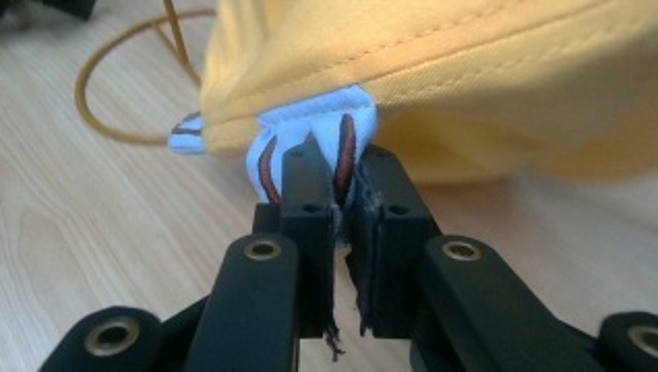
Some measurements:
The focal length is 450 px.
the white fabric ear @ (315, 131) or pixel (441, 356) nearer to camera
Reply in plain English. When the white fabric ear @ (315, 131) and pixel (441, 356) are compared by distance to the camera, the closer is pixel (441, 356).
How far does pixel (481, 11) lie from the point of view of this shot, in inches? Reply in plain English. Pixel (481, 11) is at a depth of 4.4 in.
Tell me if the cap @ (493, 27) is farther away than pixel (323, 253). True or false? True.
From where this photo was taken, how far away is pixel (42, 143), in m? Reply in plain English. From the viewpoint of this photo, pixel (42, 143) is 0.269 m away.
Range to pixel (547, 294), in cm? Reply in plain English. Measured from the camera, pixel (547, 294) is 20.6 cm away.
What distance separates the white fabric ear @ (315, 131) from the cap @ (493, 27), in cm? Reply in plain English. In the real scene, the white fabric ear @ (315, 131) and the cap @ (493, 27) are separated by 5.1 cm, point to point.
